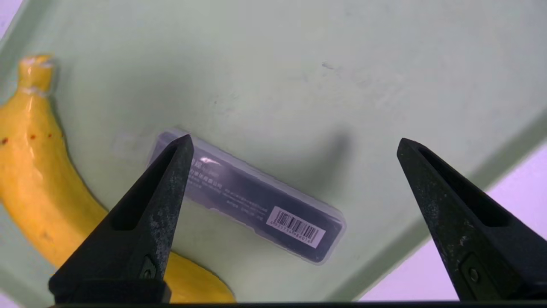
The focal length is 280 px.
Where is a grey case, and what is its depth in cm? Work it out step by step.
Position in the image: (251, 201)
Edge pixels: (246, 225), (271, 177)
Span in the image = sqrt((271 - 246)**2 + (225 - 177)**2) = 54 px
Real span ~ 3.3 cm
Distance from the camera = focal length * real span / span in the image = 280 * 3.3 / 54 = 17.1 cm
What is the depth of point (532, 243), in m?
0.07
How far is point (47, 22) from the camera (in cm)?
16.7
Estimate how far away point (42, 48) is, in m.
0.17
